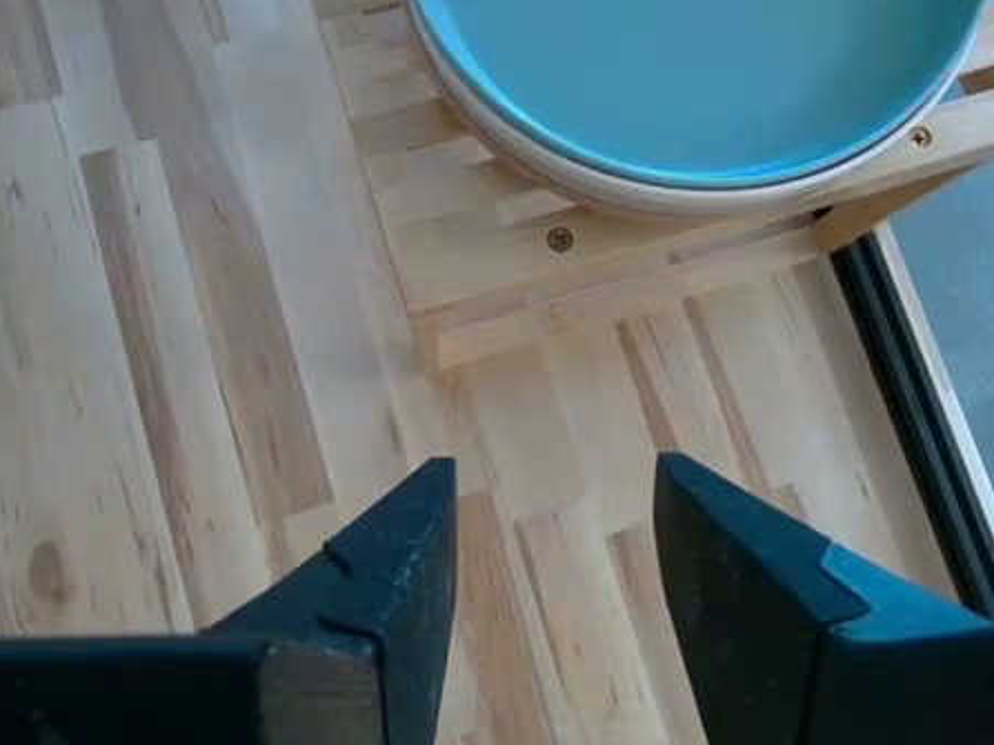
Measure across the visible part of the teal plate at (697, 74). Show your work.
Physical size ≈ 14.6 cm
Edges: (459, 75), (950, 75)
Size in pixels = 950 − 459 = 491 px
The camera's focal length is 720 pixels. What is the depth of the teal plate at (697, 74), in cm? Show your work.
Depth = focal length × physical size / size in pixels = 720 × 14.6 / 491 = 21.4 cm
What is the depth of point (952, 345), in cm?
136.4
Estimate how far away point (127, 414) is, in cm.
39.2
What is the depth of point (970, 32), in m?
0.21
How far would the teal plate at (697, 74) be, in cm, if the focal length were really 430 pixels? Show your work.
Depth = focal length × physical size / size in pixels = 430 × 14.6 / 491 = 12.8 cm
